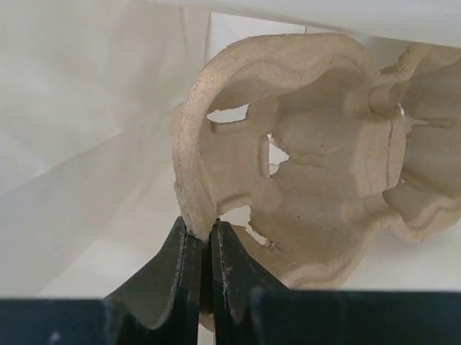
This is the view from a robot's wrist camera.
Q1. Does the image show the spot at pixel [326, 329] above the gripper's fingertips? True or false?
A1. false

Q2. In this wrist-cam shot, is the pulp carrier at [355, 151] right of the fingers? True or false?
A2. true

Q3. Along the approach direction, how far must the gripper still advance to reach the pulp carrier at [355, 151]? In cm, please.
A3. 3.3 centimeters

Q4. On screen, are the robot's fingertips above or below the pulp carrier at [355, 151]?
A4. below

